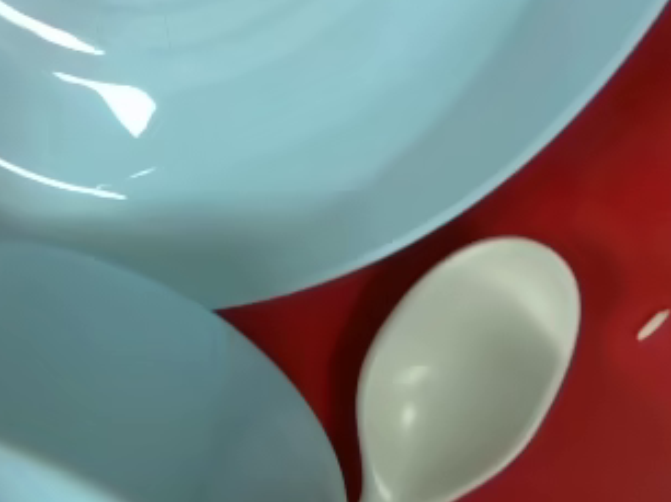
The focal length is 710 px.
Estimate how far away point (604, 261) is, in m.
0.125
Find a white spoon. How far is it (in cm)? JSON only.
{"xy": [465, 369], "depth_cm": 12.1}
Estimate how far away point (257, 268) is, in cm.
11.5
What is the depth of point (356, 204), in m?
0.114
